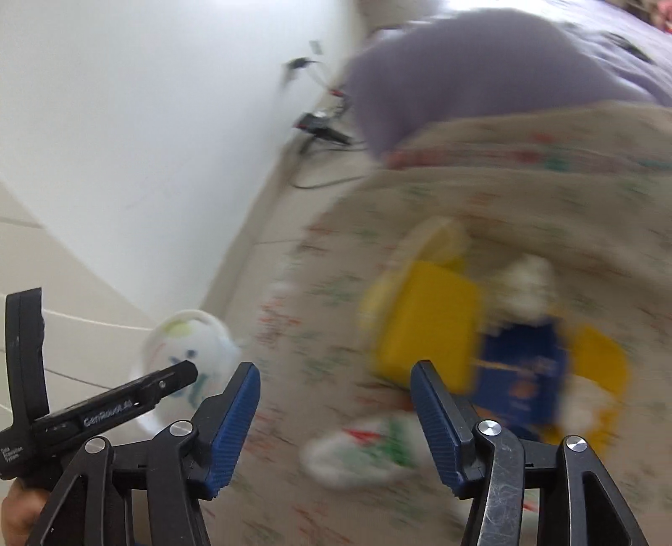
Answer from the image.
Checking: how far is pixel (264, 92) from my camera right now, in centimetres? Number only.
87.5
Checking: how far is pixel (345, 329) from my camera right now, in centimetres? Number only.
27.4
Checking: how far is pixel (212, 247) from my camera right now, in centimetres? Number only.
73.2
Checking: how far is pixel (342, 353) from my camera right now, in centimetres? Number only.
26.2
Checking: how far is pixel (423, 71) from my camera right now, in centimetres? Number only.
19.0
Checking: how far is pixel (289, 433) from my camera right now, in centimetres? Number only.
23.9
